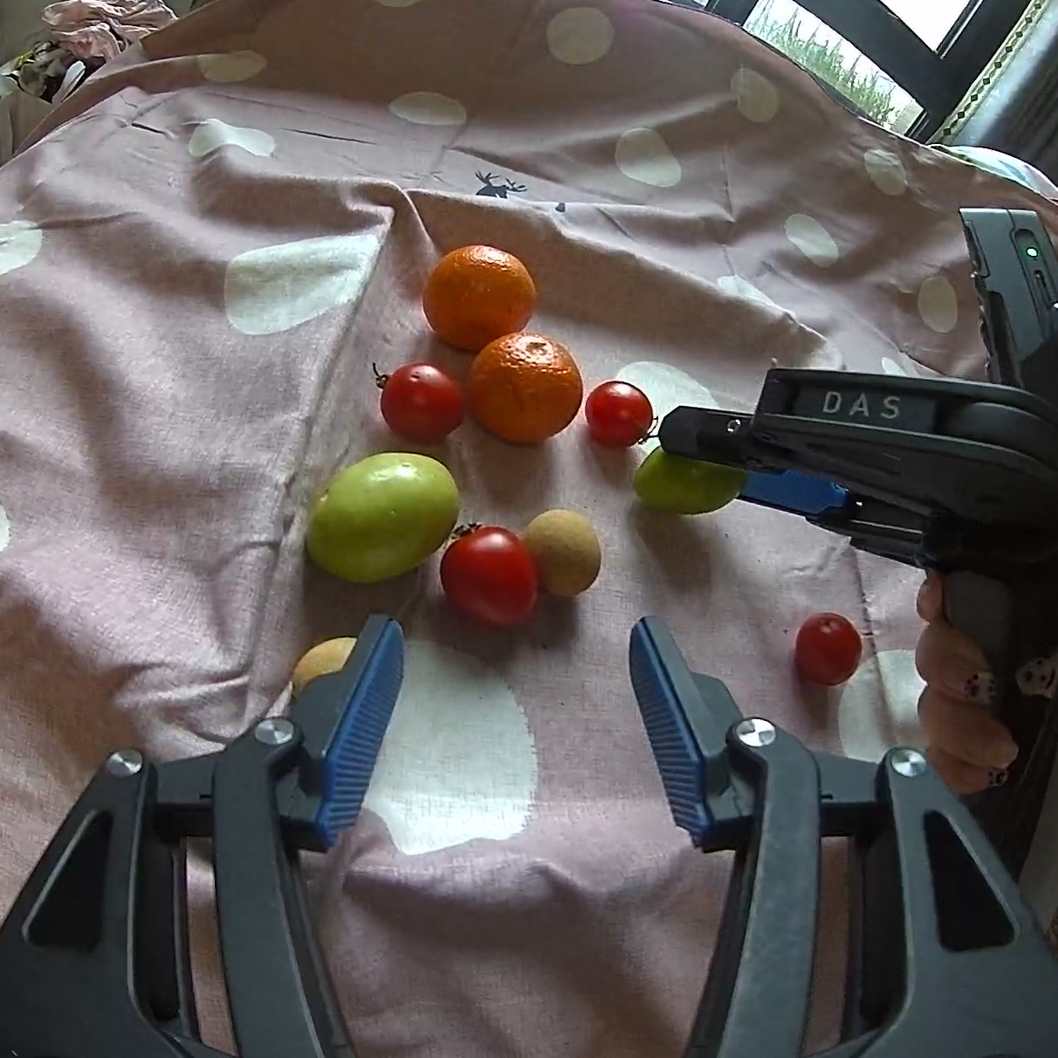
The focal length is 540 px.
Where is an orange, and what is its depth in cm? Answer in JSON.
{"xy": [481, 295], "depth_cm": 20.3}
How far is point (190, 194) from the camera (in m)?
0.22
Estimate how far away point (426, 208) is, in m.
0.24
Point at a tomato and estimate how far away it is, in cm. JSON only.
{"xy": [486, 567], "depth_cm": 15.1}
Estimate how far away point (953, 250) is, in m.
0.46
